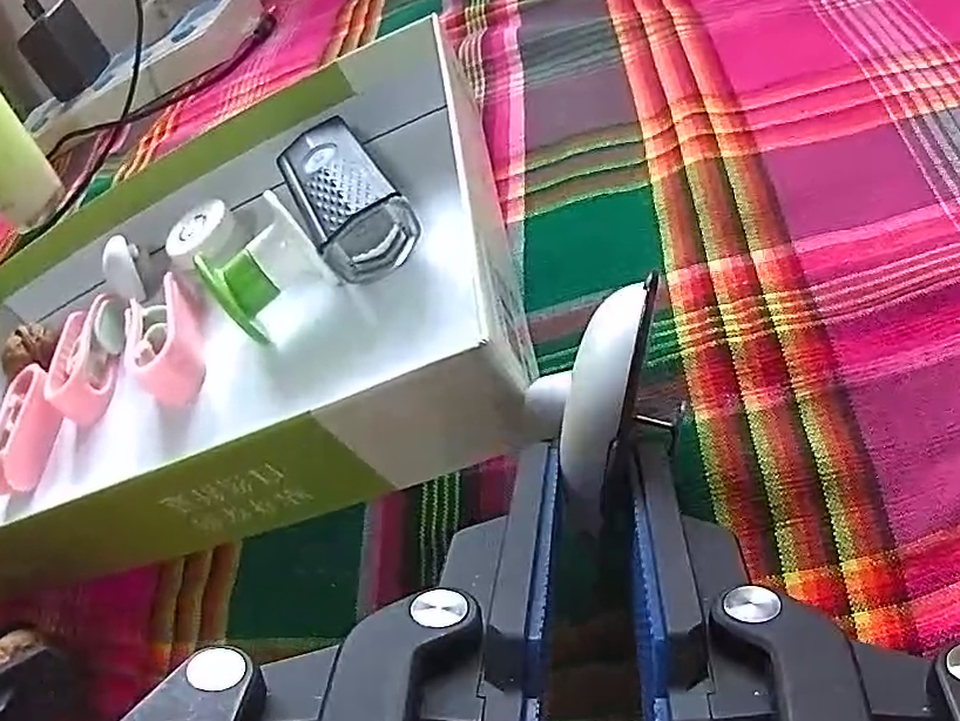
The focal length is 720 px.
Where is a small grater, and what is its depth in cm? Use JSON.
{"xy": [356, 215], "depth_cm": 18.4}
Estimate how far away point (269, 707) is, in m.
0.066
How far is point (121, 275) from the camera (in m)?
0.224
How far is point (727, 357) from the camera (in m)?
0.148
